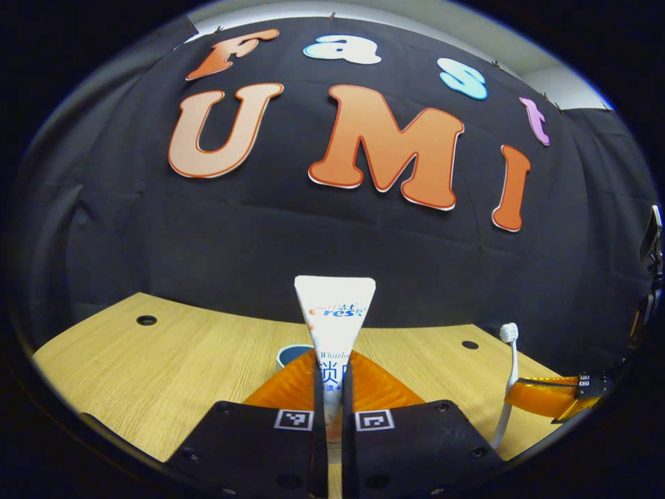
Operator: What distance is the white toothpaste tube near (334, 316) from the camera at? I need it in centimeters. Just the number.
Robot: 11.7
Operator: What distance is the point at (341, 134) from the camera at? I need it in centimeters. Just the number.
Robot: 45.1
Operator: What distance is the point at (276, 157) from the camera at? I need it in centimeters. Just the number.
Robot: 45.6
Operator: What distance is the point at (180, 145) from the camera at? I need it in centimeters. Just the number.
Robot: 41.8
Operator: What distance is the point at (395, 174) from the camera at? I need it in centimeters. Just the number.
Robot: 48.7
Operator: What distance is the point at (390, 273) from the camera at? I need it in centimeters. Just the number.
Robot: 56.4
